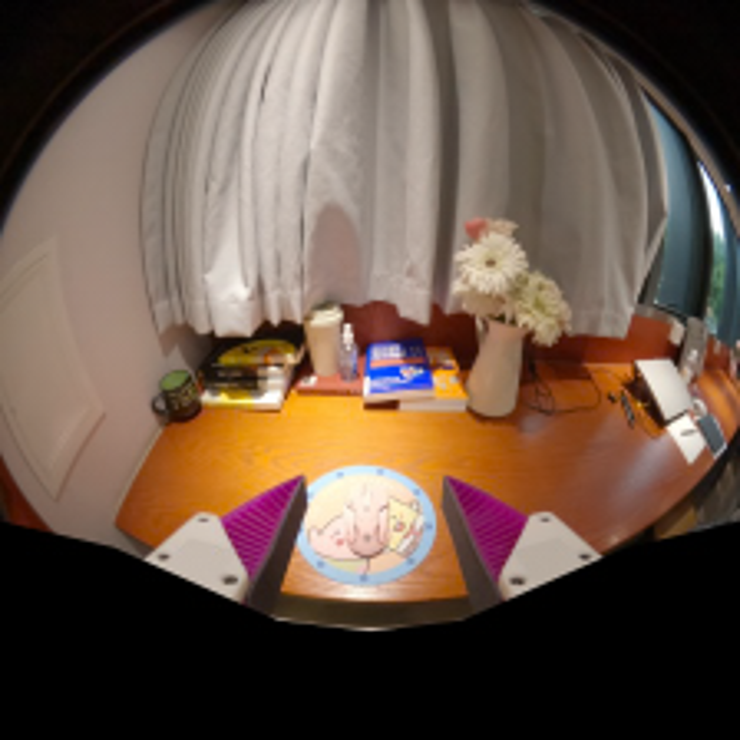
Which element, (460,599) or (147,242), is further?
(147,242)

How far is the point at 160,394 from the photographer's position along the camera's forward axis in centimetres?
53.6

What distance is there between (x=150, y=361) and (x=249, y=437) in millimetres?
298

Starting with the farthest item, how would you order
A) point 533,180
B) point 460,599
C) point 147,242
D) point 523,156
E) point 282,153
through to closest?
point 533,180
point 523,156
point 147,242
point 282,153
point 460,599

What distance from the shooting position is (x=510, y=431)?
546mm

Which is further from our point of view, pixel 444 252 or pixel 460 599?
pixel 444 252

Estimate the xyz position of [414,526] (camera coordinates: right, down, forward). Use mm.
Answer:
(66, 237, 386)

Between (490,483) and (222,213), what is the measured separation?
0.68 meters

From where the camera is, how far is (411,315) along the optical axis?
0.56 meters

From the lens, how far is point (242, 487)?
1.451 feet

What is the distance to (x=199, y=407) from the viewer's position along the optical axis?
0.60m

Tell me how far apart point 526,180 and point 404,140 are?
1.012 ft

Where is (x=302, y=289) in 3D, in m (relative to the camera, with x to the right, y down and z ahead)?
(-0.131, -0.153, 0.529)

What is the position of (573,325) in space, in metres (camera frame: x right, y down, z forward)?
(0.470, -0.101, 0.544)

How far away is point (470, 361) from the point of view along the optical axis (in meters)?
0.75

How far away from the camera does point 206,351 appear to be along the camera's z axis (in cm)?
73.9

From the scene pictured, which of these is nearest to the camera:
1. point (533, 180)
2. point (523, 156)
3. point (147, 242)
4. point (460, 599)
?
point (460, 599)

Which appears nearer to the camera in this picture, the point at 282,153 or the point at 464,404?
the point at 282,153

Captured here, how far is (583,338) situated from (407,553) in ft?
2.62

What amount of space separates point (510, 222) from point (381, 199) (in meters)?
0.28

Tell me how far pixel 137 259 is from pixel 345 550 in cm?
67.5

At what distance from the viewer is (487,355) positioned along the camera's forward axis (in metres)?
0.55

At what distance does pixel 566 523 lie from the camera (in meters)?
0.35
